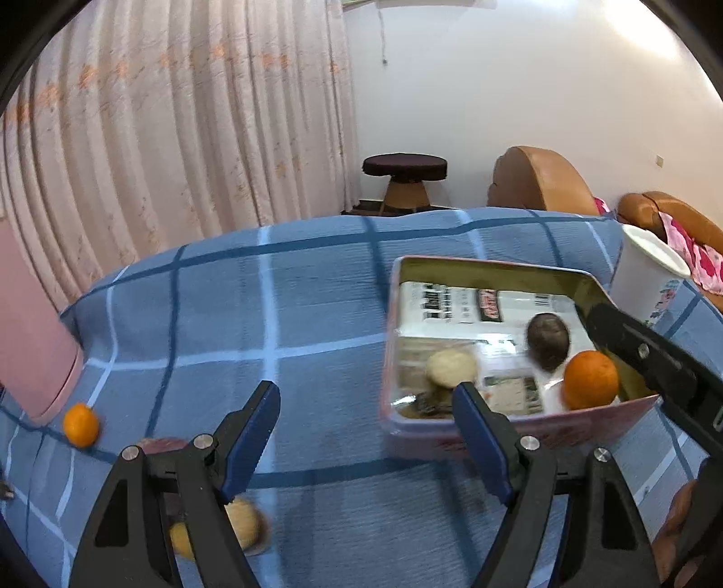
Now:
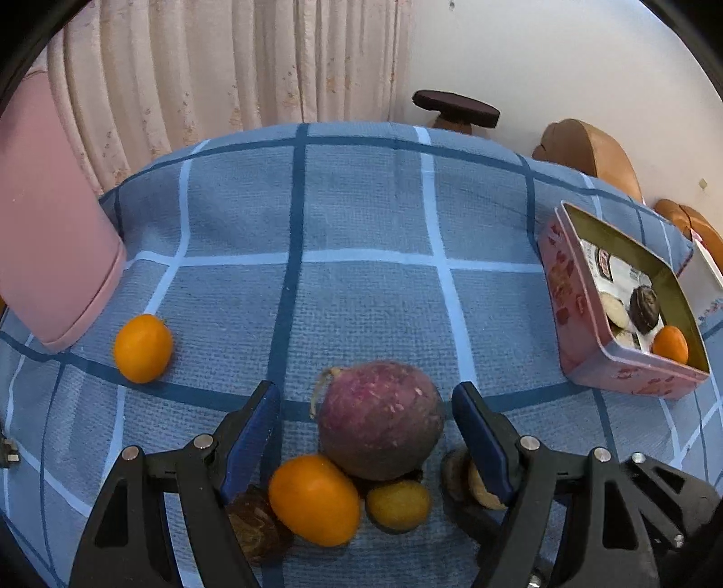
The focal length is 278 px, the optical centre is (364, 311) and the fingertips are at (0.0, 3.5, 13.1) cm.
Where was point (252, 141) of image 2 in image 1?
[147, 270]
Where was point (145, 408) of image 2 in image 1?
[84, 463]
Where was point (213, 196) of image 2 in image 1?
[127, 317]
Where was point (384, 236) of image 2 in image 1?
[228, 338]
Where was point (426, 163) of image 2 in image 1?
[264, 263]
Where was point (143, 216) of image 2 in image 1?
[91, 330]
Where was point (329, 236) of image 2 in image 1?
[192, 343]
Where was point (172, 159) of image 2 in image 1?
[103, 286]
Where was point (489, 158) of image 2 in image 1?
[328, 237]
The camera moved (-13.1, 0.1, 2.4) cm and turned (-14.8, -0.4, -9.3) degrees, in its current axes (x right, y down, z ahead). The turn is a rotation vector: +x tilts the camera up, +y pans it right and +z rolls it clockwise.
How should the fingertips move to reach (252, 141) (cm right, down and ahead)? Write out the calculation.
In image 1: (147, 270)
Lens distortion: too large to triangulate
Estimated depth: about 19.5 cm
Right of the camera: about -9.8 cm
Down from the camera: about -14.8 cm
Offset = (right, down, depth) - fingertips = (-9.8, -14.8, 19.5) - (0.0, 3.5, 13.1) = (-9.8, -18.3, 6.4) cm
Between the fingers? no
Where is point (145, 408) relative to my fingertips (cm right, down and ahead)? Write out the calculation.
In image 1: (84, 463)
Lens distortion: too large to triangulate
Estimated depth: about 11.8 cm
Right of the camera: about -12.8 cm
Down from the camera: about 5.6 cm
Offset = (right, down, depth) - fingertips = (-12.8, 5.6, 11.8) - (0.0, 3.5, 13.1) = (-12.8, 2.1, -1.3) cm
Between the fingers? no
